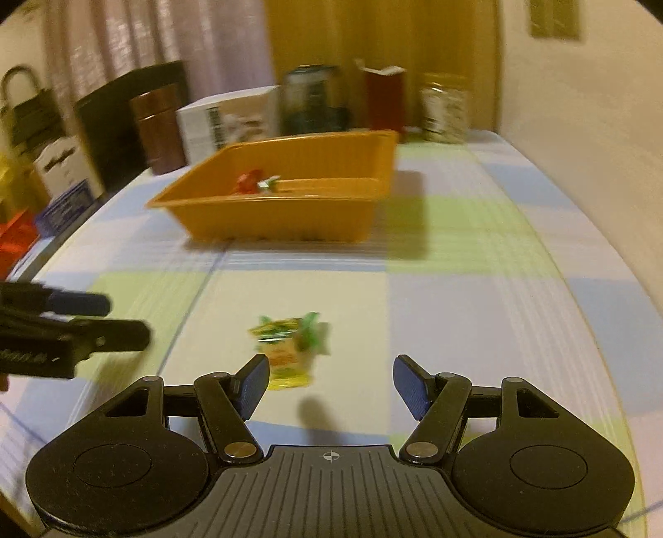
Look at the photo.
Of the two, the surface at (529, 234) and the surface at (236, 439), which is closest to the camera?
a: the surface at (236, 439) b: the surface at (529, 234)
a: the surface at (236, 439)
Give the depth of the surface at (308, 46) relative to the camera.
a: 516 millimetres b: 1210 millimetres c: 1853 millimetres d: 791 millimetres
a: 516 millimetres
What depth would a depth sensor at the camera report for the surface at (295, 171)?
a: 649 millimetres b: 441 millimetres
b: 441 millimetres
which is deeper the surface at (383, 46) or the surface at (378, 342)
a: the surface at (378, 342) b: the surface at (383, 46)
b: the surface at (383, 46)
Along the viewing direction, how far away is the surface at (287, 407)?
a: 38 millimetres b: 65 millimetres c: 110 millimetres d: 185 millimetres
d: 185 millimetres
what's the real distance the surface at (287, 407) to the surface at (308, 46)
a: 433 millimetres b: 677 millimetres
b: 677 millimetres
